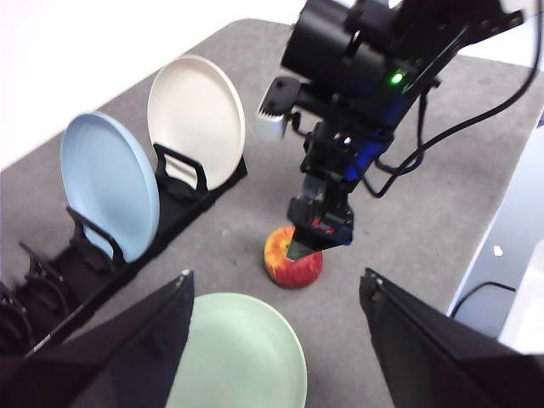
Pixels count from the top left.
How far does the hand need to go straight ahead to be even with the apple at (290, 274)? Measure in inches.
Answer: 10.6 inches.
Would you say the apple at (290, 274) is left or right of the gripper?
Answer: Right.
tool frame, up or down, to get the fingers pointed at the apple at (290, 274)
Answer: Down.
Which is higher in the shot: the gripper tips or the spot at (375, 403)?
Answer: The gripper tips.
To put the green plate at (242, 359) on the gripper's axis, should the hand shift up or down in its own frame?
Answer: Down.
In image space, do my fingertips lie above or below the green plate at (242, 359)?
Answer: Above.
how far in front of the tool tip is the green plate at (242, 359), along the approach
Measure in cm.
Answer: 22.2 centimeters.
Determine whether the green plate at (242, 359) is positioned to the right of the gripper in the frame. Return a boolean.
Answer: False
